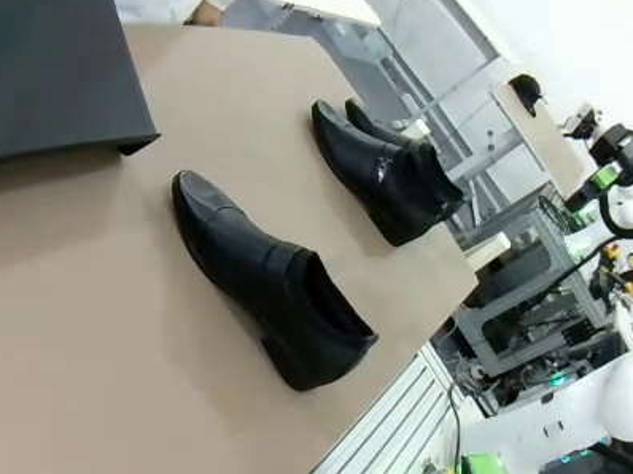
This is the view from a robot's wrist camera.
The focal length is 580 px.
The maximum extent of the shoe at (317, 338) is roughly 268 millimetres.
